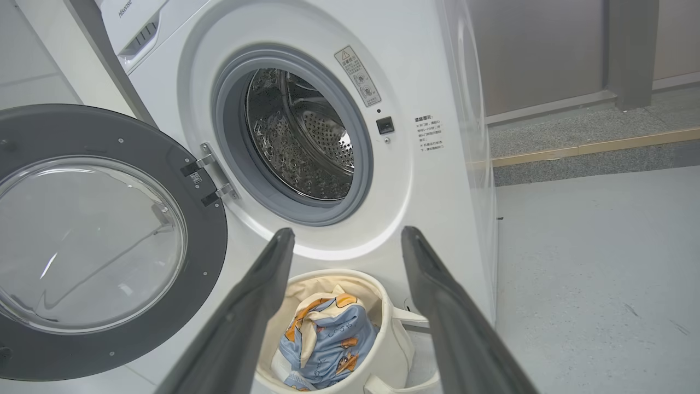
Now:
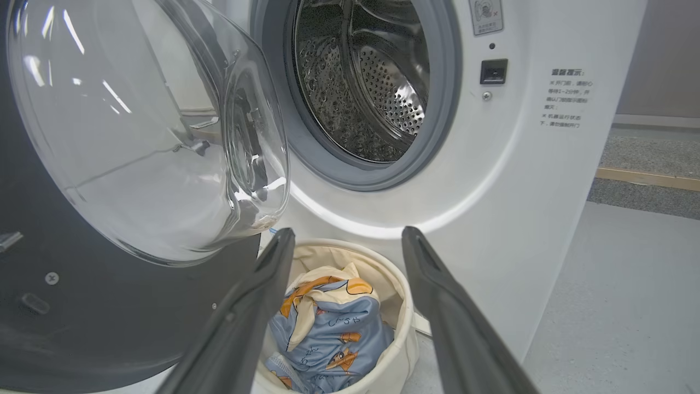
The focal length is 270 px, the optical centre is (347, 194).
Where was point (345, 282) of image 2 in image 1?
[334, 299]
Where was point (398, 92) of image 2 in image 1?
[341, 139]
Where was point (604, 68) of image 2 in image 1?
[441, 112]
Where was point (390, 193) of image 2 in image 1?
[350, 221]
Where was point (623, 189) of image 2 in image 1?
[543, 166]
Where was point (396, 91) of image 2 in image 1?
[339, 139]
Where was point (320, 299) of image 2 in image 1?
[317, 318]
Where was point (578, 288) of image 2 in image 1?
[528, 255]
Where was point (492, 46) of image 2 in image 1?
[379, 110]
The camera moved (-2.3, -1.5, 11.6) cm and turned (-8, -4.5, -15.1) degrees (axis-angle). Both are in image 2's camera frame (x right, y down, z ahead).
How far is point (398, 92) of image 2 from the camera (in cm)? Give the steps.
In image 1: (341, 139)
Lens distortion: small
Without the rotation = (341, 139) rotated by (8, 4.5, 15.1) degrees = (382, 102)
Disparity in x = 382 - 398 = -16 px
Pixels from centre = 382 - 347 = 35 px
Depth = (focal length * move right - pixels from centre * move ahead) / disparity = (270 * (-2.3) - 35 * 11.6) / (-16) = (-621 - 406) / (-16) = -1027 / (-16) = 64.2 cm
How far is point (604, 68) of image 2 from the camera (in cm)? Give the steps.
In image 1: (441, 112)
Lens distortion: too large to triangulate
Depth ≈ 19.3 cm
